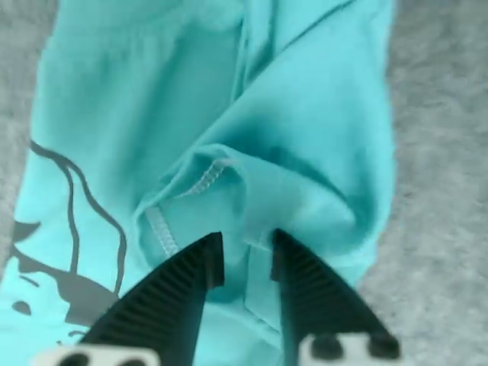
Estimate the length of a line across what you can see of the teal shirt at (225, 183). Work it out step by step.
True size ≈ 14.6 cm
Opposite edges: (22, 183), (393, 183)
Apparent size = 393 − 22 = 371 px
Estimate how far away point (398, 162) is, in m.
0.14
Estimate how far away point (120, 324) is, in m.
0.08
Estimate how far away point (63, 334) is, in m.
0.17
